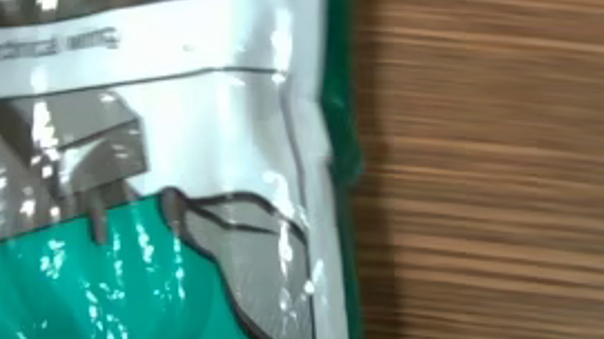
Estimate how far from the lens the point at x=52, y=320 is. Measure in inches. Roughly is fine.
4in.
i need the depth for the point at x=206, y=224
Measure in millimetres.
88mm.
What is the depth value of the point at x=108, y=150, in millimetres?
90mm.
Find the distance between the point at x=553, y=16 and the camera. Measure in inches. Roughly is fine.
4in.
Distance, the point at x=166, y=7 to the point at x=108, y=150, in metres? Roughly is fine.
0.02m.
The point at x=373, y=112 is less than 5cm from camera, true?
Nope.
